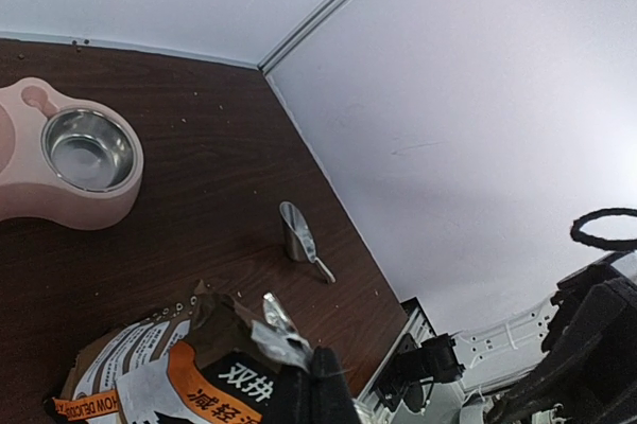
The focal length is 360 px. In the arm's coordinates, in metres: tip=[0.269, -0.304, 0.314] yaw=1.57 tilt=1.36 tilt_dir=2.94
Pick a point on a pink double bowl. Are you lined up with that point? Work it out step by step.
Pink double bowl: at (46, 154)
Spot straight below the gripper: (222, 390)
Offset right in the image: about -0.147 m
Offset up in the image: about 0.211 m
Image right, in the arm's axes = (cos(yaw), sin(yaw)) = (cos(1.57), sin(1.57)) = (0.001, 1.000)
Image up, in the arm's axes = (-sin(yaw), cos(yaw)) = (-1.000, 0.001)
Move = offset right * image right + offset up * image up = -0.147 * (0.001, 1.000) + 0.211 * (-1.000, 0.001) = (-0.211, -0.147) m
Goal = tip + move = (0.269, -0.304) + (-0.211, -0.147) = (0.058, -0.451) m
Distance to move = sqrt((-0.211)^2 + (-0.147)^2) = 0.257 m
Lined up (within 0.02 m)? 0.257 >= 0.02, so no
